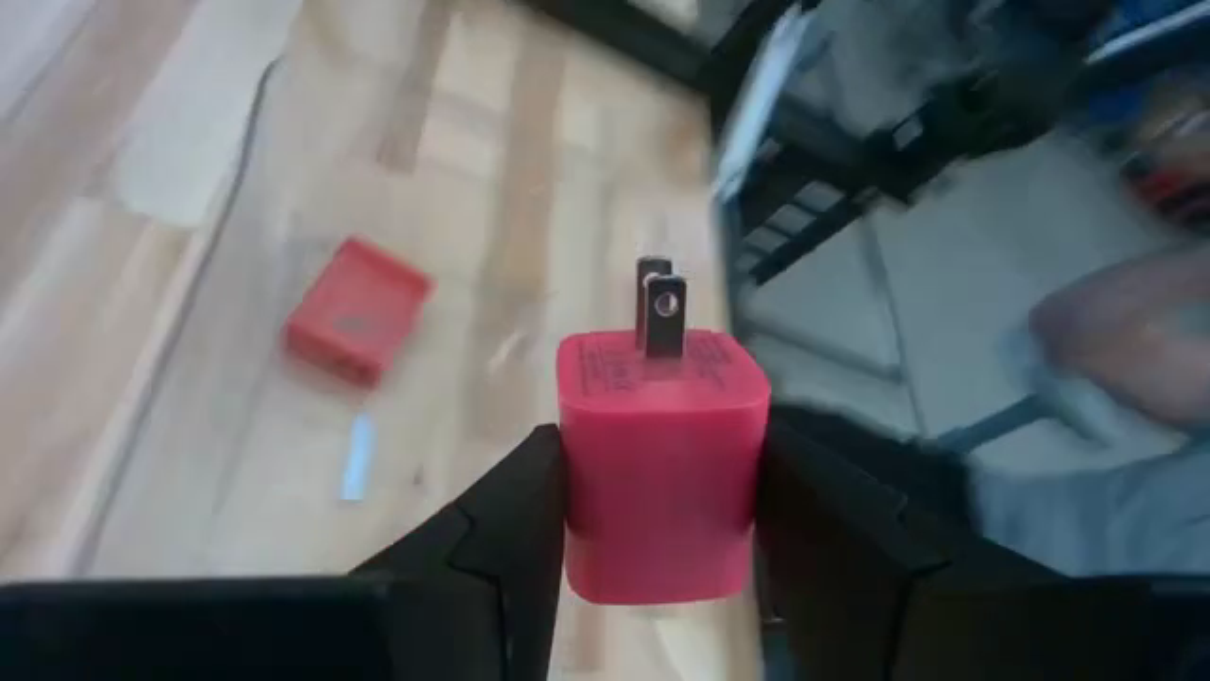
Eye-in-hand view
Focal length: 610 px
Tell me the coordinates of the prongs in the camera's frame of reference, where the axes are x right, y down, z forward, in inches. (0.3, -0.3, 4.0)
